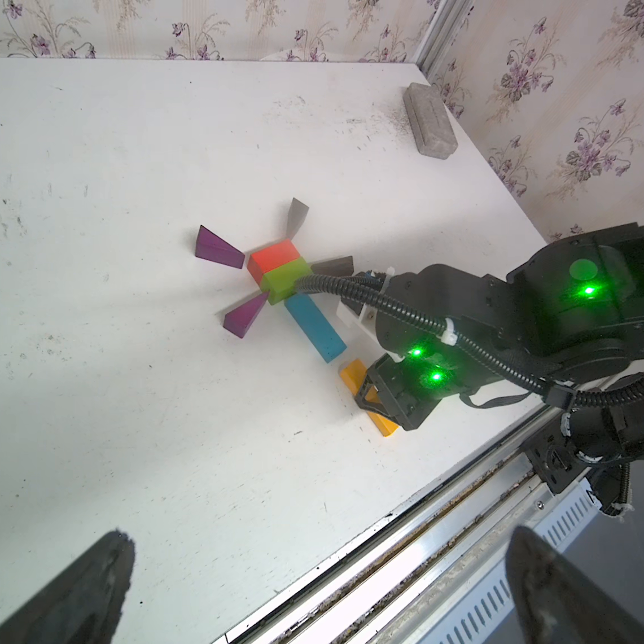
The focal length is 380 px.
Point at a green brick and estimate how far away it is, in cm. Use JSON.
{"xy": [279, 280], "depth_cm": 46.2}
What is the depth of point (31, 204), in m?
0.430
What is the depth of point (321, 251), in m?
0.541
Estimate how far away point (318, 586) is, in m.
0.368
